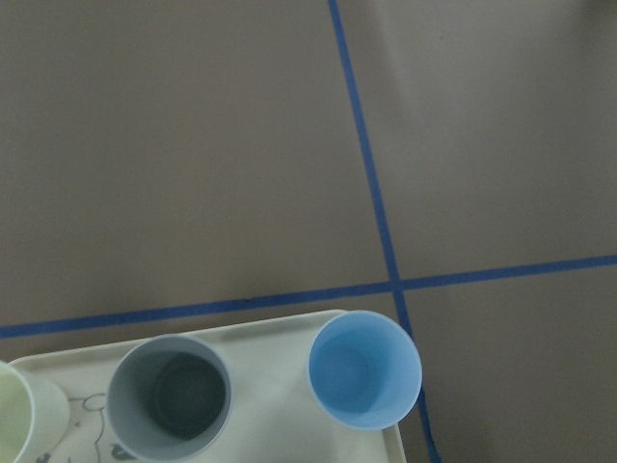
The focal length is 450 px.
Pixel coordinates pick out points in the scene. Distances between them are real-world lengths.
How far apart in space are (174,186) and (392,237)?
210mm

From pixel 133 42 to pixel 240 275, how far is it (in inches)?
10.84

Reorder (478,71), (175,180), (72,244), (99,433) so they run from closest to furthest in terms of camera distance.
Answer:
(99,433), (72,244), (175,180), (478,71)

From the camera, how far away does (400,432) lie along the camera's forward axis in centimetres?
36.3

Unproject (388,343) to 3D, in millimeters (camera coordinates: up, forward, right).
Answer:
(-79, 323, 58)

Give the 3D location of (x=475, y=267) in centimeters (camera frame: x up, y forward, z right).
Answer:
(-3.2, 42.2, 15.7)

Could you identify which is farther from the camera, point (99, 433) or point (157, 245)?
point (157, 245)

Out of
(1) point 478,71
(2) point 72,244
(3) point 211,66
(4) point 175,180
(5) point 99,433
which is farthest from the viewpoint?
(1) point 478,71

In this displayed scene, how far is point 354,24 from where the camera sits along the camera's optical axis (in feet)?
1.66

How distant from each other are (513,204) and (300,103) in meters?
0.24

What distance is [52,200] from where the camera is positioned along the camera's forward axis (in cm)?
39.9

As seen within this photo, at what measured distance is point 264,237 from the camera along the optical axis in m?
0.41

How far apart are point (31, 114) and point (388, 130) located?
348mm

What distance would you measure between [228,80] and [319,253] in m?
0.21

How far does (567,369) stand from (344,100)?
1.089 ft

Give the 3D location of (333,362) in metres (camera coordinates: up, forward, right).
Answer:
(-0.105, 0.367, 0.020)

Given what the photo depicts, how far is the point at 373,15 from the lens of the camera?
51.5 cm

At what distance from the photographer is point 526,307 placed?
0.41 meters

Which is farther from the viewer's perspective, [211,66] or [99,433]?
[211,66]

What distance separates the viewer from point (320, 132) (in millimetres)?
453

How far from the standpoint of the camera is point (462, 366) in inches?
15.31

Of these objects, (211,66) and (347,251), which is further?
(211,66)

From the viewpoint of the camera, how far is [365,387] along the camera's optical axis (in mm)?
360
